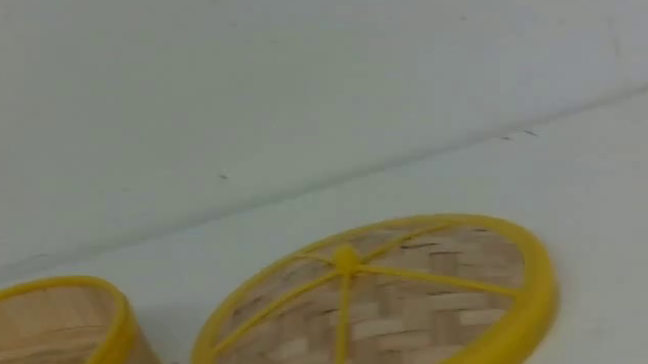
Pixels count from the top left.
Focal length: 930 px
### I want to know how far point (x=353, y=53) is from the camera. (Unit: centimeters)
approximately 76.5 cm

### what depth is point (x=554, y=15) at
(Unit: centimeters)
approximately 74.1 cm

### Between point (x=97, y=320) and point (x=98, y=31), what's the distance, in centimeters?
approximately 27.8 cm

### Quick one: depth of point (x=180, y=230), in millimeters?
approximately 830 mm

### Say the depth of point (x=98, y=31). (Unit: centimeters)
approximately 77.6 cm

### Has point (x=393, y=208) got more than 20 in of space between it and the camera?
yes

